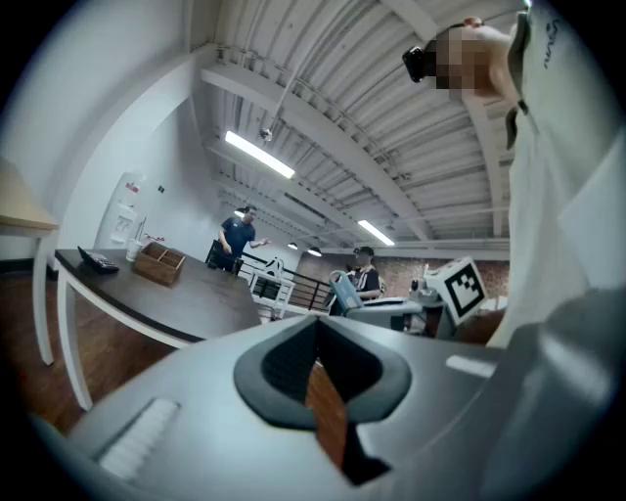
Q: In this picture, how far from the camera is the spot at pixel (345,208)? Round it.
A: 3.8 metres
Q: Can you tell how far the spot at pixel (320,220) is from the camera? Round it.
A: 4.6 metres
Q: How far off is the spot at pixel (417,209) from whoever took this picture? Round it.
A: 2.7 metres
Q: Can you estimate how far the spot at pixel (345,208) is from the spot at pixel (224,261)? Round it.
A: 3.1 metres
